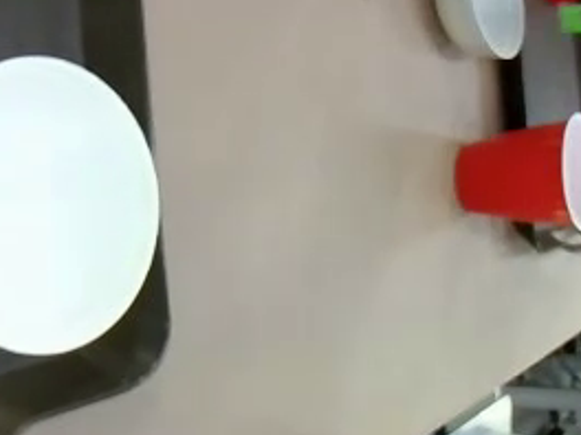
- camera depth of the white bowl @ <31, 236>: 286 mm
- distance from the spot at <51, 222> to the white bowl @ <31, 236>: 11 mm
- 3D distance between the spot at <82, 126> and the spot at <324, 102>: 254 mm
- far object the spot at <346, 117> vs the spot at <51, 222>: The spot at <346, 117>
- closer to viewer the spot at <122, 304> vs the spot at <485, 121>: The spot at <122, 304>
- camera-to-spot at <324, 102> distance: 534 mm
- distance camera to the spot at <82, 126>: 306 mm
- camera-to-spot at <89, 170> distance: 309 mm
